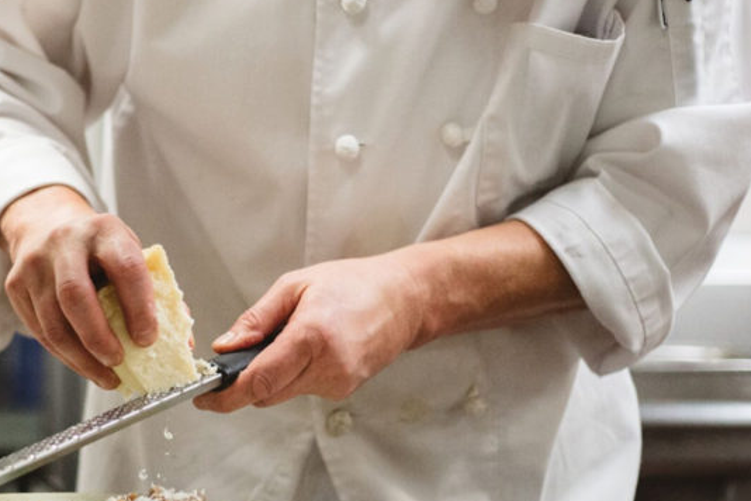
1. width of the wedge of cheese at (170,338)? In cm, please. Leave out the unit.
5.4
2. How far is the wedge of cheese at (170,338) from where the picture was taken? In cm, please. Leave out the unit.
120.6
